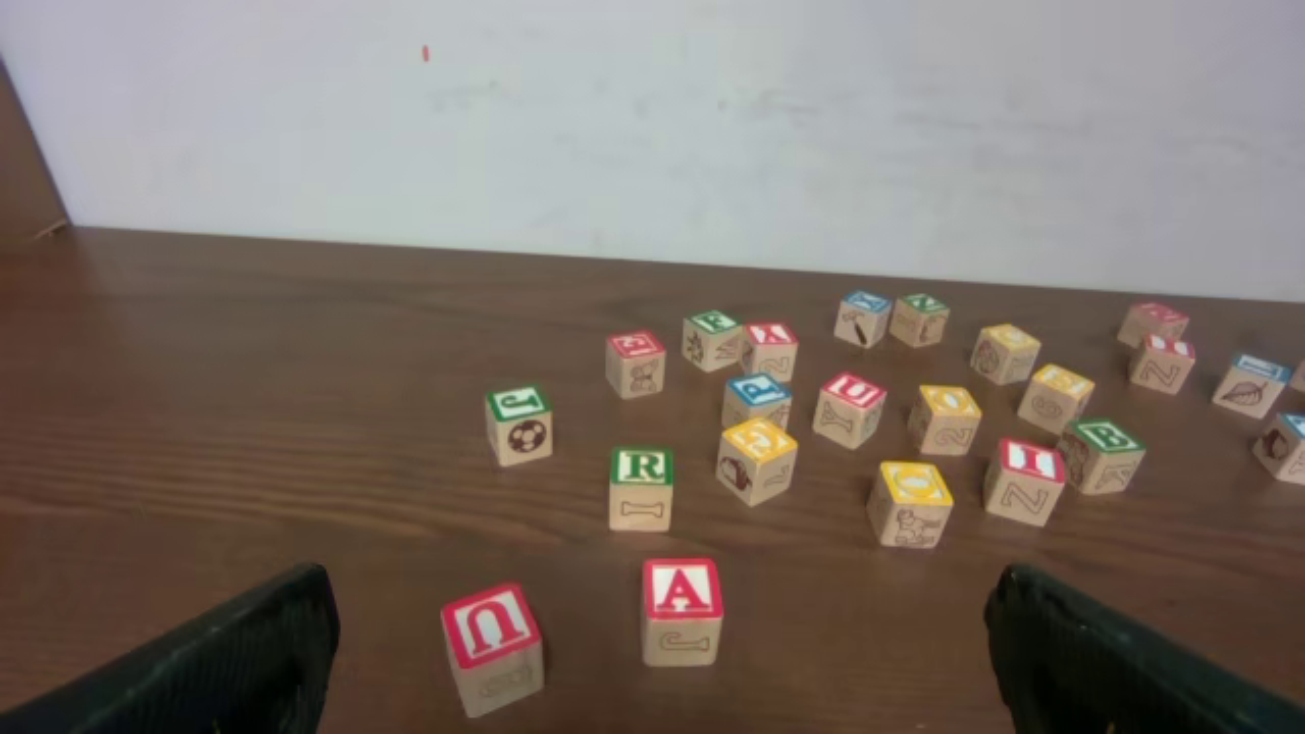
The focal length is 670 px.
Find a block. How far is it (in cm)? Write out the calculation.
Location: (492, 631)
Edges: (450, 664), (539, 633)
Apparent size = √((539 − 450)² + (664 − 633)²) = 94 px
True size ≈ 3.2 cm
Depth = focal length × true size / apparent size = 670 × 3.2 / 94 = 22.8 cm
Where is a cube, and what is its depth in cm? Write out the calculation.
Location: (908, 508)
Edges: (867, 502), (951, 507)
Apparent size = √((951 − 867)² + (507 − 502)²) = 84 px
True size ≈ 4.0 cm
Depth = focal length × true size / apparent size = 670 × 4.0 / 84 = 31.9 cm
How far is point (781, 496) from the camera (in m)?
0.356
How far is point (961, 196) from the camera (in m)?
0.583
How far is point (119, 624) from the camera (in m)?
0.267
